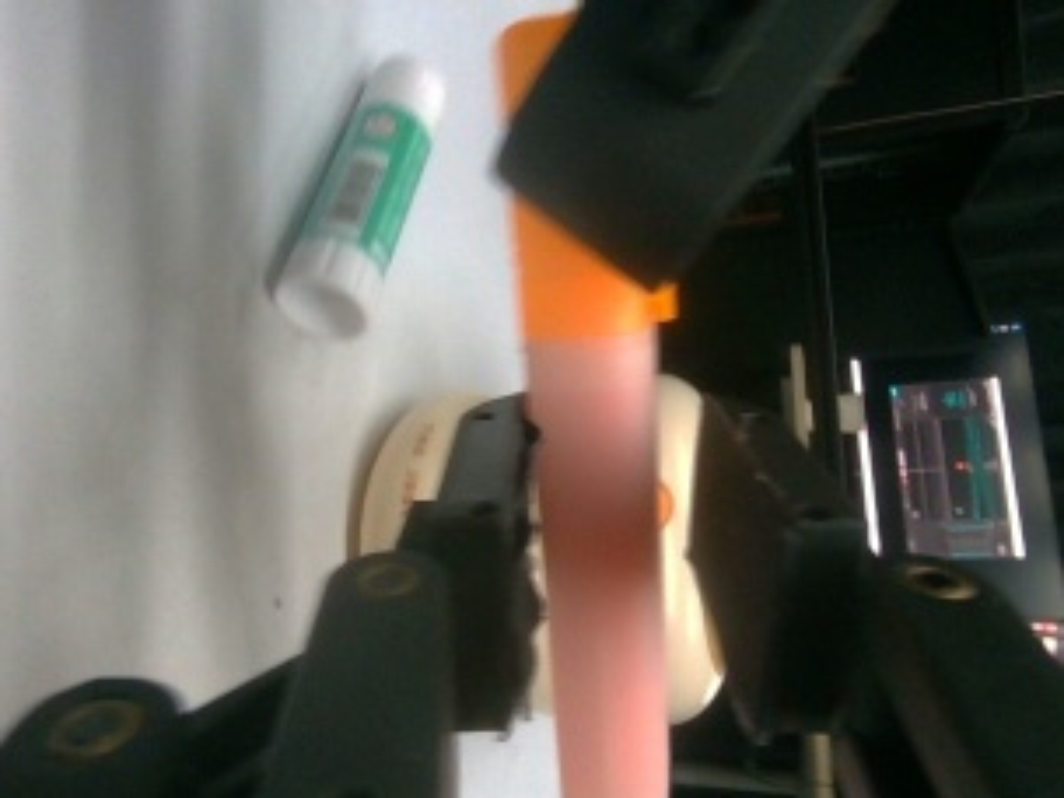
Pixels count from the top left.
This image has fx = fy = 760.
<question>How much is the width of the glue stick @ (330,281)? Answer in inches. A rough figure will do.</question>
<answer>Maybe 1 inch.</answer>
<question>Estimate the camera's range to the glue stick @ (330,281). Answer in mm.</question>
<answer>It's roughly 187 millimeters from the lens.</answer>
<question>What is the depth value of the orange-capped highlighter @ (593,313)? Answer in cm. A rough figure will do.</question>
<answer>Maybe 9 centimeters.</answer>
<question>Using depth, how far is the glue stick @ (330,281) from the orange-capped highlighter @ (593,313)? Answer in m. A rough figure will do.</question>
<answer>That's roughly 0.12 meters.</answer>
